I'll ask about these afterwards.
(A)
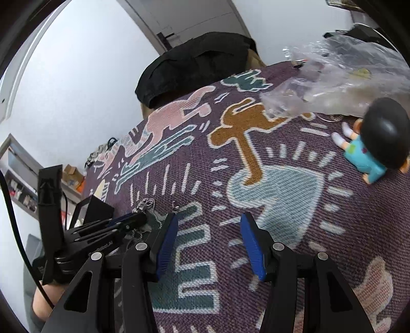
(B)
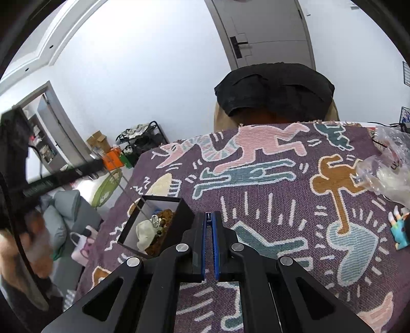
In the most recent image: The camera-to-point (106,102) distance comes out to 1657 mm.
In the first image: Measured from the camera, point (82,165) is 1886 mm away.
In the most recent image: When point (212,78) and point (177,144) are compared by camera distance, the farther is point (212,78).
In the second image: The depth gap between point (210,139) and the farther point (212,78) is 924 mm.
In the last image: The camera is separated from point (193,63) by 1283 mm.
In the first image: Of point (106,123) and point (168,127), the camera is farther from point (106,123).
